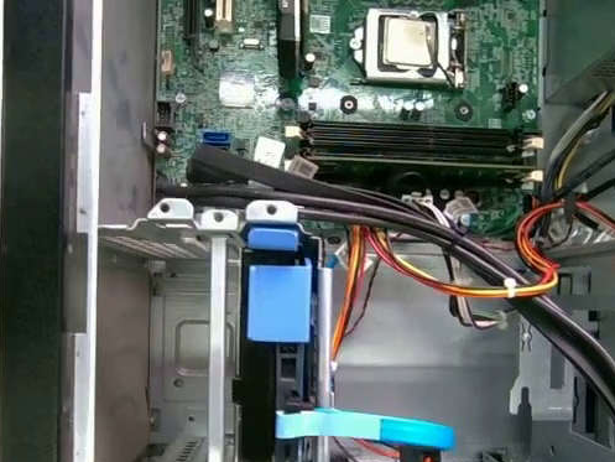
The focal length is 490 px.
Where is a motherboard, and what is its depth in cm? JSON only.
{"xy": [401, 98], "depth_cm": 31.2}
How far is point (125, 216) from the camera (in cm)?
25.1
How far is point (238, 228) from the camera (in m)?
0.17
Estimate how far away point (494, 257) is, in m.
0.25
